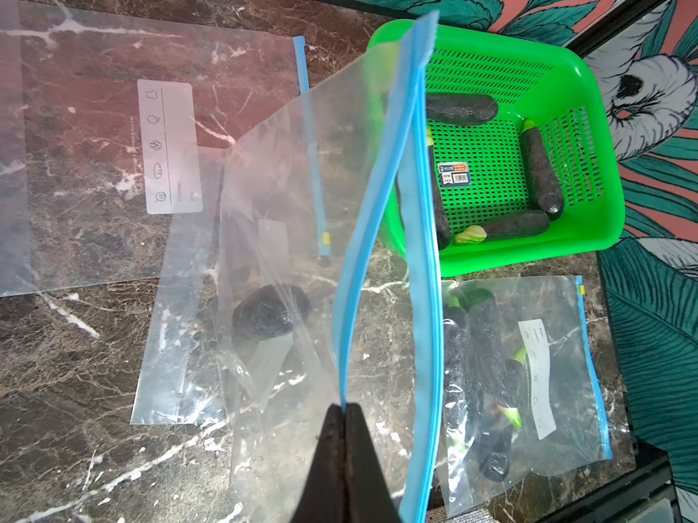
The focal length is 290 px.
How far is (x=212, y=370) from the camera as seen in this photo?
306 mm

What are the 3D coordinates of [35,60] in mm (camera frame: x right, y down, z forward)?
(-310, -186, 278)

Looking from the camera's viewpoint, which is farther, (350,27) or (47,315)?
(350,27)

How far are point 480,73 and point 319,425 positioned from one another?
47.3 centimetres

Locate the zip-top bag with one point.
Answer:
[296, 203]

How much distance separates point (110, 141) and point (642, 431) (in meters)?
0.938

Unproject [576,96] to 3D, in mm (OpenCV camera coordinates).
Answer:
(342, -234, 441)

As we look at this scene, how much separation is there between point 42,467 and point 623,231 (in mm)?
883

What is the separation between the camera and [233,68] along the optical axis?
34.6 cm

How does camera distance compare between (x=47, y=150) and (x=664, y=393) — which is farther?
(x=664, y=393)

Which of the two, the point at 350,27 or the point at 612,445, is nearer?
the point at 350,27

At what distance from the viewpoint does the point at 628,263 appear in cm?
56.7

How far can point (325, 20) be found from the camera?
15.65 inches

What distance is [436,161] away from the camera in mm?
430

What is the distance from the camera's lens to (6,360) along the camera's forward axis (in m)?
0.251

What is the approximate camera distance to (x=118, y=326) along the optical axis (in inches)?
11.07

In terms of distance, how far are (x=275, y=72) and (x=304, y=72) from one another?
1.48 inches

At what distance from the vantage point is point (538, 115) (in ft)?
1.611

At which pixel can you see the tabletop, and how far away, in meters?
[47,408], 0.258 meters
